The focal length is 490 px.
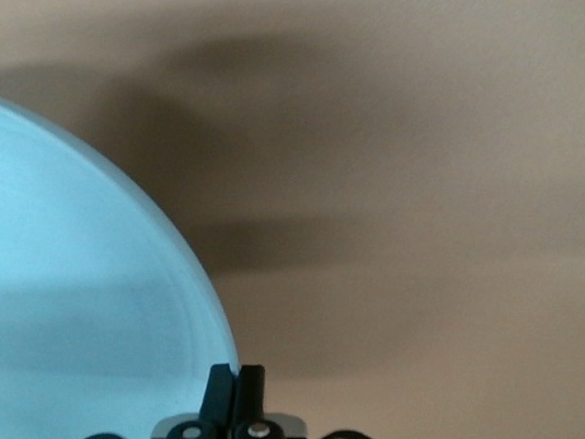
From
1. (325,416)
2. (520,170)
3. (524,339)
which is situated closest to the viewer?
(520,170)

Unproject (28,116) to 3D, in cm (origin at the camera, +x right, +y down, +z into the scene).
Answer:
(-7.3, -2.9, 13.2)

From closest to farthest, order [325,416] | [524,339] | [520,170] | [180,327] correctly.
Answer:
[180,327], [520,170], [524,339], [325,416]

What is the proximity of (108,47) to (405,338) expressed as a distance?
224mm

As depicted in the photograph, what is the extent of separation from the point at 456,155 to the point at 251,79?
4.16 inches

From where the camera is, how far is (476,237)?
260 mm

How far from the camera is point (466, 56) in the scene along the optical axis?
222 millimetres

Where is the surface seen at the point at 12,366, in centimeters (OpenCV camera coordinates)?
(-11.4, 6.0, 19.4)

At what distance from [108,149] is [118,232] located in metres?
0.106

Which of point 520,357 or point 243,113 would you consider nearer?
point 243,113

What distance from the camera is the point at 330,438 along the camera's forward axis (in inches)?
4.45

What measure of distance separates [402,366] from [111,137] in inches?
8.37

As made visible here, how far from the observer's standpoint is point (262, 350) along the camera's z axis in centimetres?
30.1

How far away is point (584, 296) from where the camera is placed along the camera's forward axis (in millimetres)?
272

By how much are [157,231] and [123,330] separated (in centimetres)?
5.8

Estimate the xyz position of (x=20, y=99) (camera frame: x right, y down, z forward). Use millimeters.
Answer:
(-138, -61, 241)

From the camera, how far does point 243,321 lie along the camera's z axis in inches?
11.55

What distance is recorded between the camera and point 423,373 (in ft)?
0.989

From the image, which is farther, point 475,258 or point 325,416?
point 325,416

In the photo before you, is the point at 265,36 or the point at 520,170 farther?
the point at 520,170

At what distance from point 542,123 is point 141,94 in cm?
19.2

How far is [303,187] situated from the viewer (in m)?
0.254

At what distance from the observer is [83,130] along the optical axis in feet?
0.810
